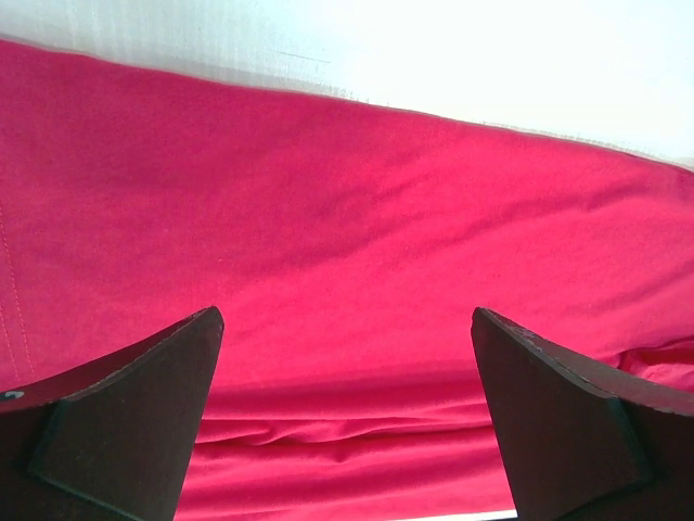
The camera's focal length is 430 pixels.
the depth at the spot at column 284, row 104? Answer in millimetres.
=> 180 mm
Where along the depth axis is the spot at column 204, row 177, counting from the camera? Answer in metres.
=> 0.190 m
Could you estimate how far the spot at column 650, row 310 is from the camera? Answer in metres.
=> 0.279 m
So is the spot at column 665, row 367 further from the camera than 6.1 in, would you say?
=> yes
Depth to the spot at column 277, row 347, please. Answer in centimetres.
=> 24.0 cm
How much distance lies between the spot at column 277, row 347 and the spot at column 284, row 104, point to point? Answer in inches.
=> 5.0 in
